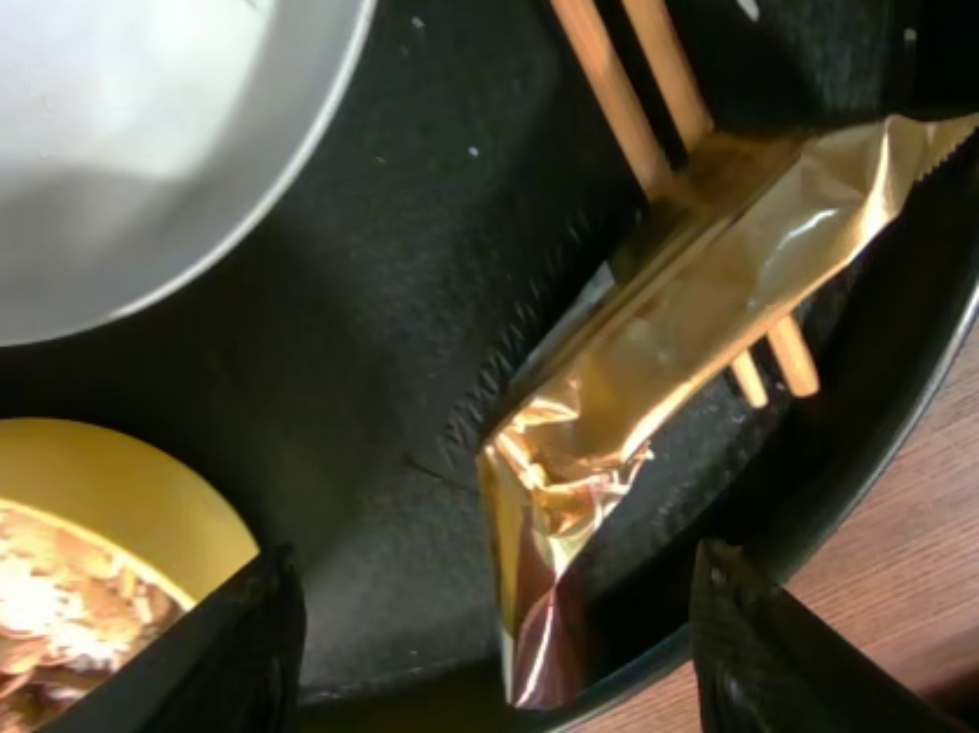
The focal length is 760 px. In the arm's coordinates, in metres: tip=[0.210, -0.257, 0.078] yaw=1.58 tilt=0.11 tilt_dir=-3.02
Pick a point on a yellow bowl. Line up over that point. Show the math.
Yellow bowl: at (66, 471)
Spot straight below the gripper: (504, 333)
Error right in the picture ≈ -0.092 m
Error up in the picture ≈ -0.022 m
Picture right, in the arm's axes = (cos(yaw), sin(yaw)) = (cos(1.58), sin(1.58)) = (-0.009, 1.000)
Picture up, in the arm's axes = (-sin(yaw), cos(yaw)) = (-1.000, -0.009)
Move = error right × picture right + error up × picture up = -0.092 × (-0.009, 1.000) + (-0.022) × (-1.000, -0.009) = (0.023, -0.092) m
New position = tip + move = (0.210, -0.257) + (0.023, -0.092) = (0.233, -0.349) m
Distance to move = √(0.023² + (-0.092)²) = 0.095 m
Lined up already (within 0.02 m)? 0.095 ≥ 0.02, so no
